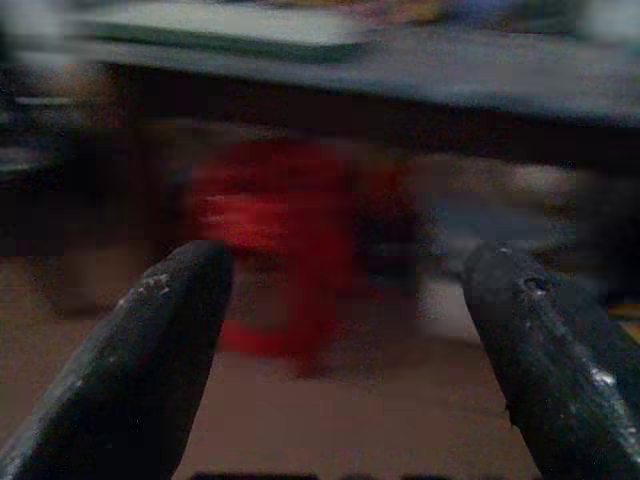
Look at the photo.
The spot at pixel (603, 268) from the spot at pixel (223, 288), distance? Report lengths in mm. ~1044 millimetres
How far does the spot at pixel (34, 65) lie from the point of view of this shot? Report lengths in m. ~0.902 metres
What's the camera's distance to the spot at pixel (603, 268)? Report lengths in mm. ~911 millimetres
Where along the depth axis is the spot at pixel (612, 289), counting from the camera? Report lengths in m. ~0.915 metres
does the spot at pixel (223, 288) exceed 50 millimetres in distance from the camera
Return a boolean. True
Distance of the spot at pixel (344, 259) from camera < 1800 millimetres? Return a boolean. True
